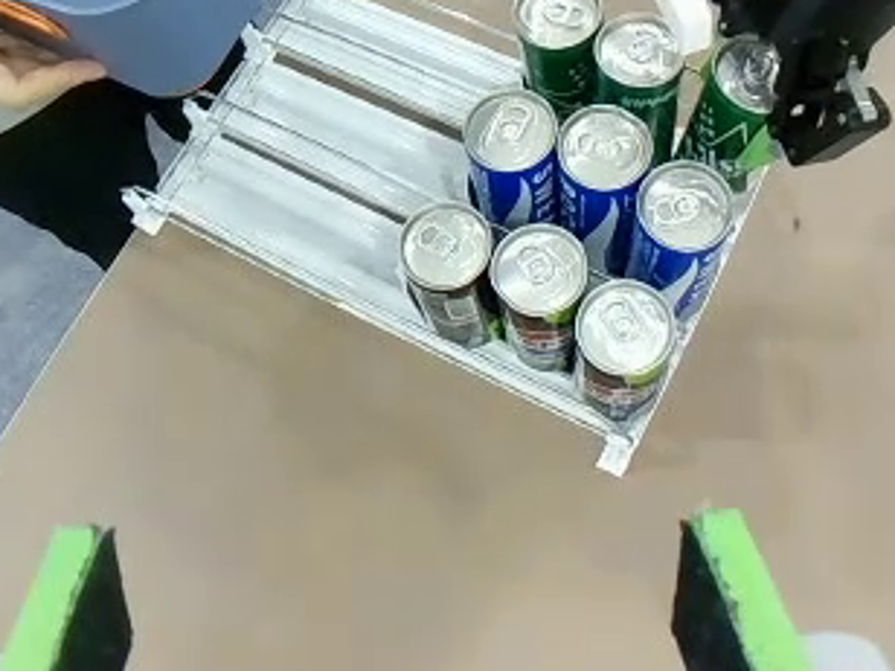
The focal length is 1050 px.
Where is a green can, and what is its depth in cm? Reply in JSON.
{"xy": [640, 59], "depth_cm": 56.9}
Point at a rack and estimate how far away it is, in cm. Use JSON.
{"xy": [329, 135], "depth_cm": 73.5}
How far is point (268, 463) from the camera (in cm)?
65.2
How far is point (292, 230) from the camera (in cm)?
70.7
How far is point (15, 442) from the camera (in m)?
0.683
